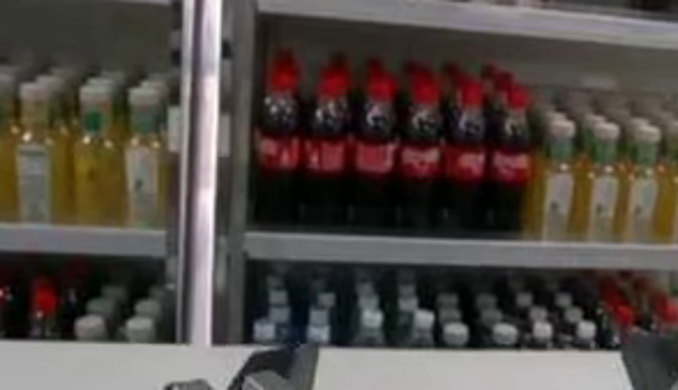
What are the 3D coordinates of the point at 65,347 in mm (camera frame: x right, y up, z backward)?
(-207, -117, -623)

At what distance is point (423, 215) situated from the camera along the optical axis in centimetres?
116.8

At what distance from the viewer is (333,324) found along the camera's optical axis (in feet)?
4.157

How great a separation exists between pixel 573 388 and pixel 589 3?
2.464 ft

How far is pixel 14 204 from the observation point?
115.6 centimetres

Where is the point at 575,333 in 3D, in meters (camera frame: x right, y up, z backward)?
(0.392, -0.230, -1.213)

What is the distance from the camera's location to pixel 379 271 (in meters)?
1.389

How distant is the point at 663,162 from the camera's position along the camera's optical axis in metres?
1.162

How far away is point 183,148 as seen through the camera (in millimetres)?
1017

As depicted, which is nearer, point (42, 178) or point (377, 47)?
point (42, 178)

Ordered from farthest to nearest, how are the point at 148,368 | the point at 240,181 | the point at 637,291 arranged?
the point at 637,291
the point at 240,181
the point at 148,368

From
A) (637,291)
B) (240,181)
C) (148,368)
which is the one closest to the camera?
(148,368)

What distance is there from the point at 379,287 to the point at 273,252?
0.275m

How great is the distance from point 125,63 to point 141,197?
1.272ft

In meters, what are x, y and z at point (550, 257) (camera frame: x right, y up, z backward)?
(0.332, -0.098, -1.154)

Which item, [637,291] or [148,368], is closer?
[148,368]

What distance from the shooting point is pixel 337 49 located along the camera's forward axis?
1.418 metres

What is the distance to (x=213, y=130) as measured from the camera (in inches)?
39.58

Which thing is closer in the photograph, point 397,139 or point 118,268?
point 397,139

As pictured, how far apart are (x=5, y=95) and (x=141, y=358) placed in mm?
678

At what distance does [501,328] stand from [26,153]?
2.462 ft

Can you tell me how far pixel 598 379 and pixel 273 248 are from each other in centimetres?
62.6

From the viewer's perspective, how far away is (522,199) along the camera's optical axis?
1.177 metres
